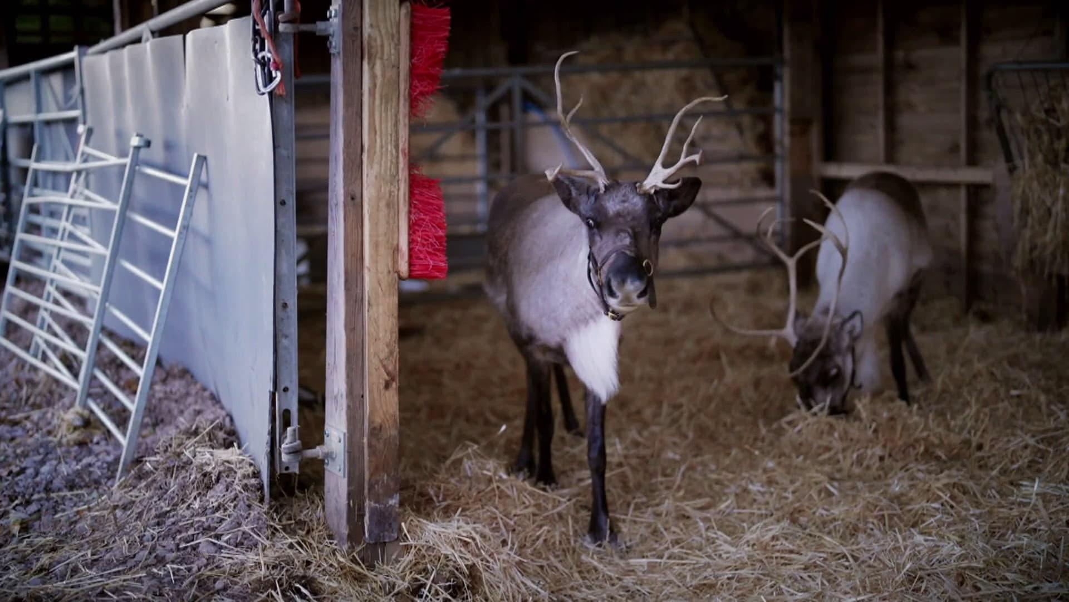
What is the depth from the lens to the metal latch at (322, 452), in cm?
378.3
